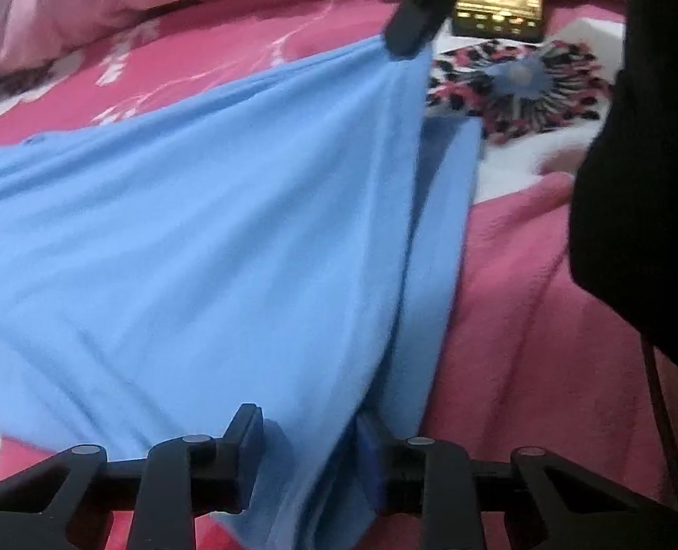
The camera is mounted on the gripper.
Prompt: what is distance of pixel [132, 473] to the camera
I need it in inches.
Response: Around 3.4 inches.

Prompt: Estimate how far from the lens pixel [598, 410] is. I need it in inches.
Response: Somewhere near 6.4 inches.

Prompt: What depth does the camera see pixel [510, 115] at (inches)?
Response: 10.4 inches.

